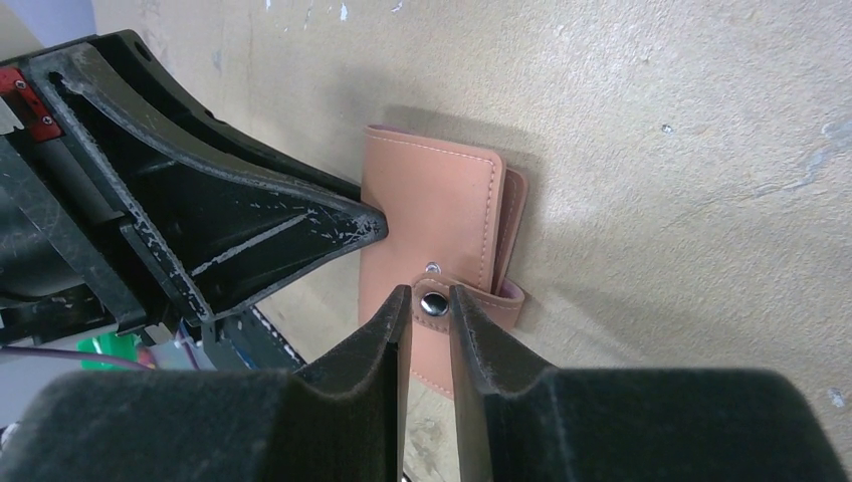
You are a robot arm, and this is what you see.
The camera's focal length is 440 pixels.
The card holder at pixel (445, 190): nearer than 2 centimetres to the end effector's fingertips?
No
